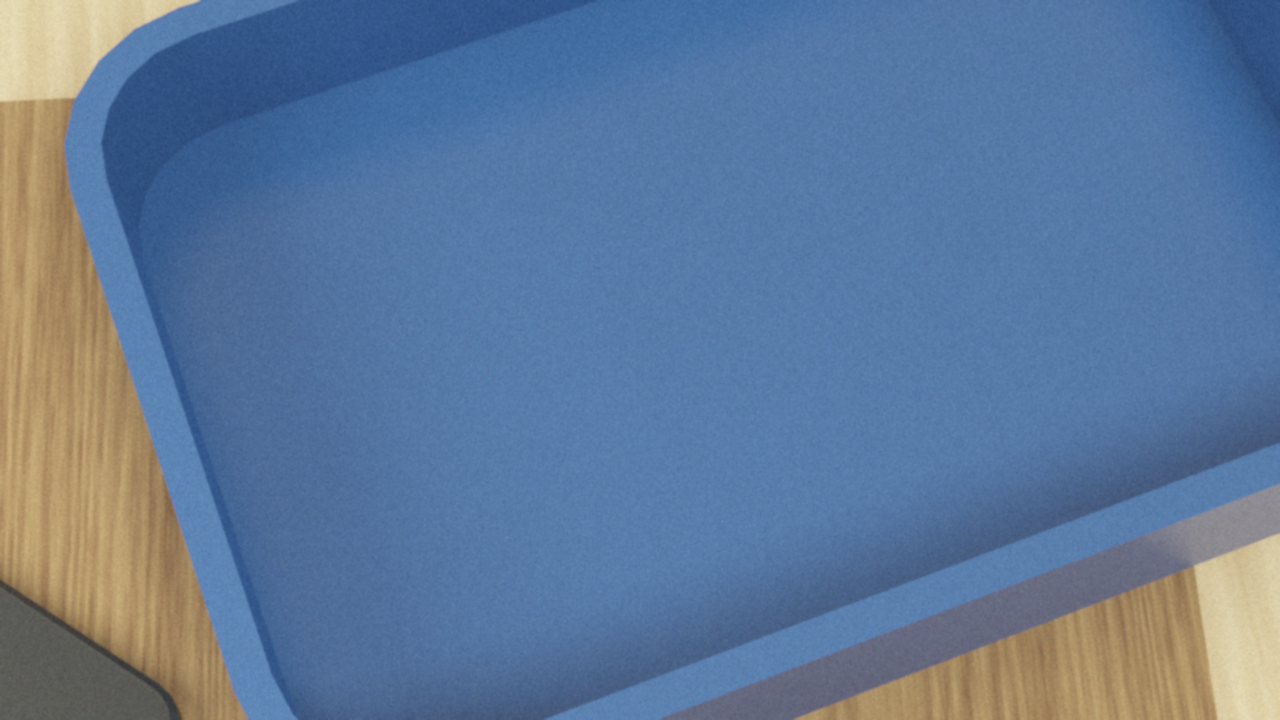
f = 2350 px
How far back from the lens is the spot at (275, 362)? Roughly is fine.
about 51 cm
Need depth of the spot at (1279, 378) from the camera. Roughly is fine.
about 50 cm
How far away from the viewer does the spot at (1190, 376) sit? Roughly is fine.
about 50 cm
